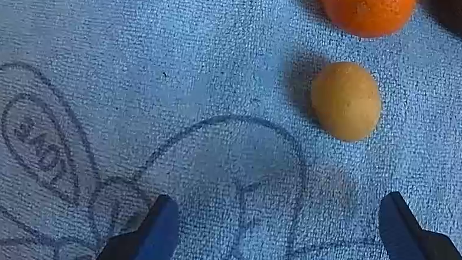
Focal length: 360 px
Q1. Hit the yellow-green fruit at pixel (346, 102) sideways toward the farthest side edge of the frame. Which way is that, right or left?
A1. left

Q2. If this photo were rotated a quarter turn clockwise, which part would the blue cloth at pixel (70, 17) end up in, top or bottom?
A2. top

